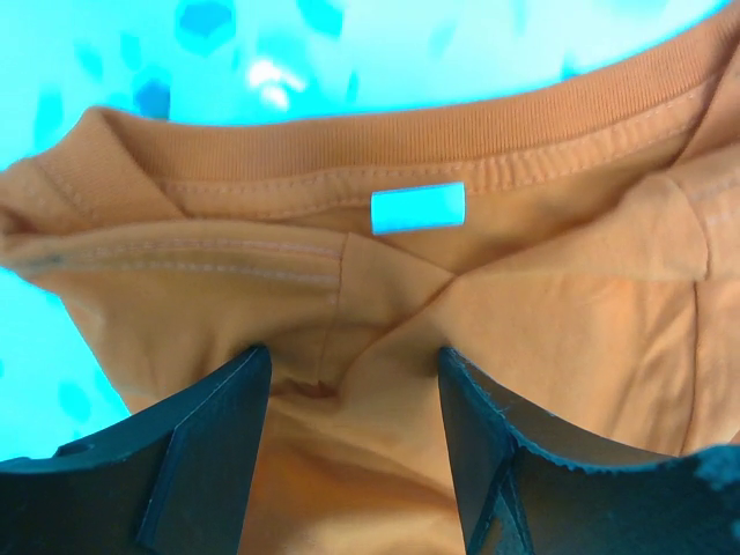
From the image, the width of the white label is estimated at 0.012m.
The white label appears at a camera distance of 0.131m.
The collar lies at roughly 0.129m from the camera.
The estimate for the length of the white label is 0.028m.
